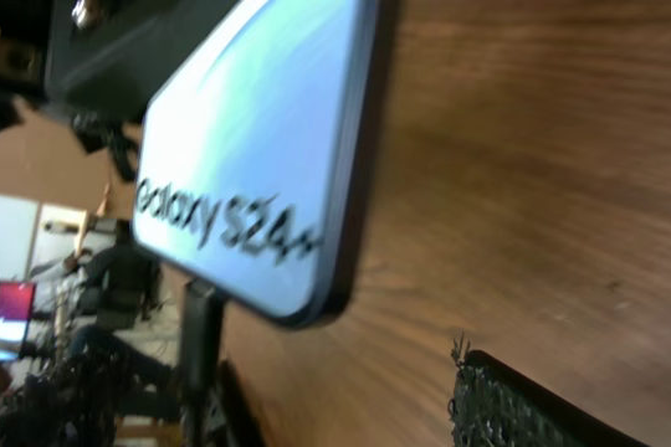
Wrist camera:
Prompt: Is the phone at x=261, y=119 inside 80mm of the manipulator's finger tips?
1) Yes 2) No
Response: 1)

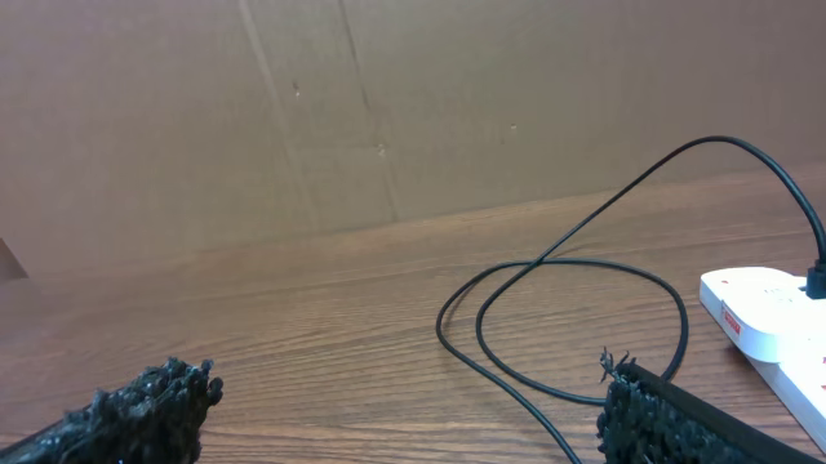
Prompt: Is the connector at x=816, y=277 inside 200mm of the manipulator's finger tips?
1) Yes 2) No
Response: 2)

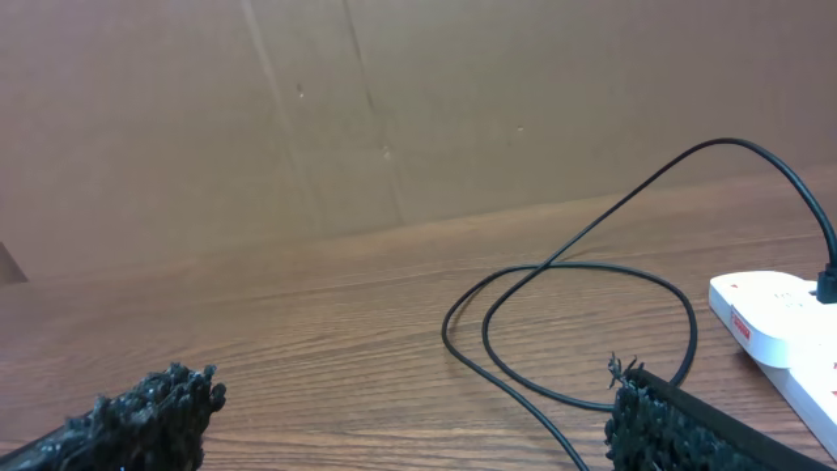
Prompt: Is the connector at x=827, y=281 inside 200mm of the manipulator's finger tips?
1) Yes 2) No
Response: 2)

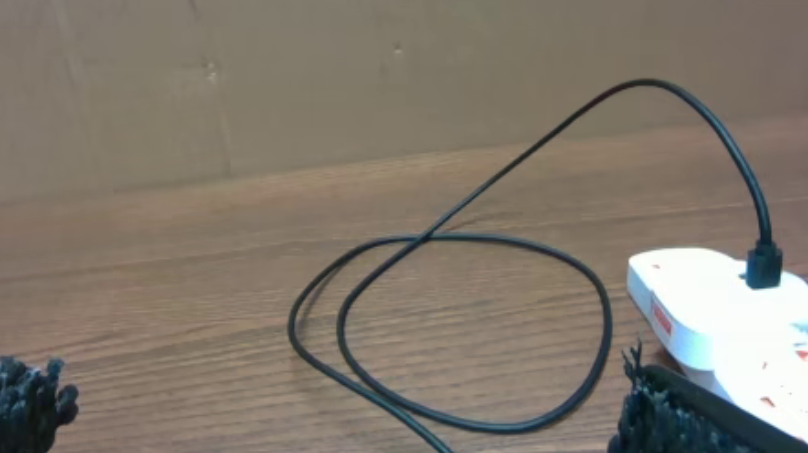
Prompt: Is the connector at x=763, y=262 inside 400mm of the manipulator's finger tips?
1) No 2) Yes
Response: 2)

